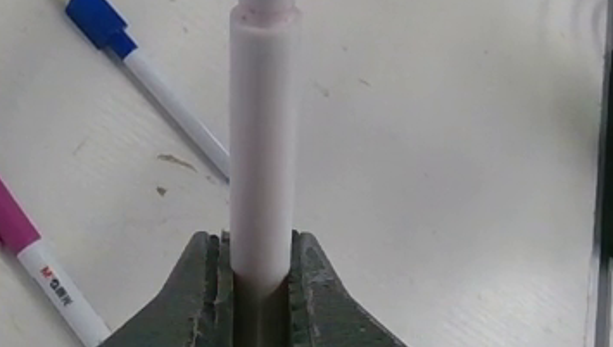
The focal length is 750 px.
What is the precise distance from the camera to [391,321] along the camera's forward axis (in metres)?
0.327

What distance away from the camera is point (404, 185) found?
371 mm

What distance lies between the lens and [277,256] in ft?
0.367

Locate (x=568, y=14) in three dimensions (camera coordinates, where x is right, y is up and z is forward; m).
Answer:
(0.189, 0.115, 0.547)

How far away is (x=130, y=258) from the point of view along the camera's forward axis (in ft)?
0.897

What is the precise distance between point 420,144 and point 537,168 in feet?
0.292

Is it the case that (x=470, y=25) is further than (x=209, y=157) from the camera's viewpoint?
Yes

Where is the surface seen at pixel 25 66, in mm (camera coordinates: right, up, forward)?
(-109, 41, 285)

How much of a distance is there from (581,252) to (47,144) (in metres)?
0.297

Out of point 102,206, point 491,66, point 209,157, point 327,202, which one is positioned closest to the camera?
point 102,206

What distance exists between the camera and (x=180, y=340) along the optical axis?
90 mm

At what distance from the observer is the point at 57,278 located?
9.76 inches

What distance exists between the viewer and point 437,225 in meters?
0.371

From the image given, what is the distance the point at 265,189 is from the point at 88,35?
22.8 centimetres

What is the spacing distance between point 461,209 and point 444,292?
52mm

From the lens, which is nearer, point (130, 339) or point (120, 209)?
point (130, 339)

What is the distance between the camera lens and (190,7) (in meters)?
0.346

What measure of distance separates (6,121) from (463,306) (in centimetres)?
21.8

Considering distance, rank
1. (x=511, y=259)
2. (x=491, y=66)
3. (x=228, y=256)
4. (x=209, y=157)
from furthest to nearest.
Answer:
1. (x=491, y=66)
2. (x=511, y=259)
3. (x=209, y=157)
4. (x=228, y=256)

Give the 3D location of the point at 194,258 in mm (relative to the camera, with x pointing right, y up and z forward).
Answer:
(-19, -14, 125)

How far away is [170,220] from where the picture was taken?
0.951 feet

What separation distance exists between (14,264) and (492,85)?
304 millimetres

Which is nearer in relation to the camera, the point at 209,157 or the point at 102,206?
the point at 102,206
